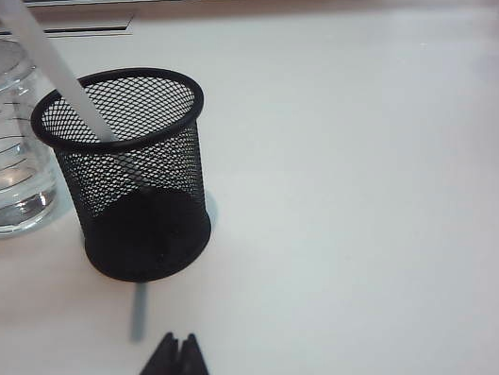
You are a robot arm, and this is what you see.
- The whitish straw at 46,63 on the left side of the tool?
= yep
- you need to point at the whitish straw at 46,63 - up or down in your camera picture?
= up
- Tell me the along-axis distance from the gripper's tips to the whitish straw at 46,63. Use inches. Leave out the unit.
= 2.9
